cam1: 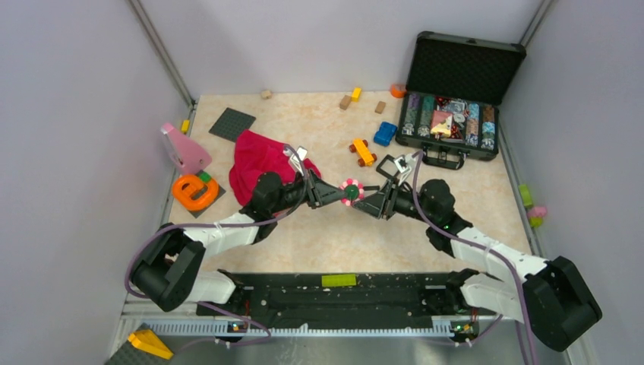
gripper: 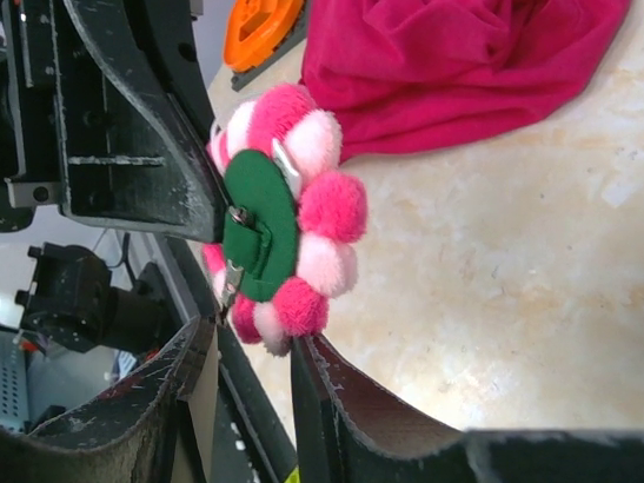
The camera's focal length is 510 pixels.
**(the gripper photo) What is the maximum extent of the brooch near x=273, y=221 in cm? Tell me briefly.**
I'd guess 7.0 centimeters.

